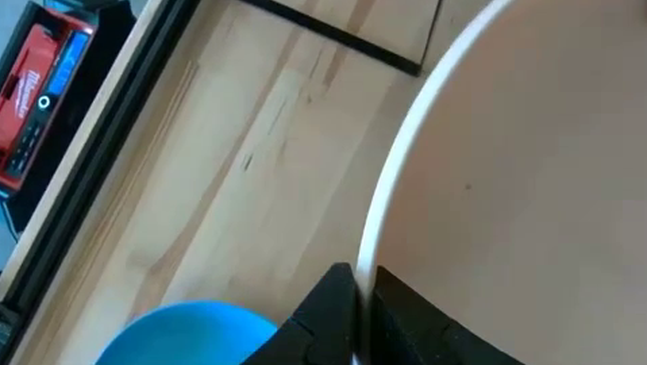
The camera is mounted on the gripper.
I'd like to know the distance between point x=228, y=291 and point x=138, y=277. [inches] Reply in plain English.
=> approx 3 inches
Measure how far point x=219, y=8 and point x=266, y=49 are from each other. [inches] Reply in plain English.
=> Around 2 inches, point to point.
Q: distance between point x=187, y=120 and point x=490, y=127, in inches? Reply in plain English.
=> I'd say 12 inches.
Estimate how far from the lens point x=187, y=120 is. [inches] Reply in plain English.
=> Approximately 15 inches.
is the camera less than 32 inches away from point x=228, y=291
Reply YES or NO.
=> YES
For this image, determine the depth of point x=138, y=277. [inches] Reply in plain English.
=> It's 14 inches away.
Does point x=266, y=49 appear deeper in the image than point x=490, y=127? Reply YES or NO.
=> YES
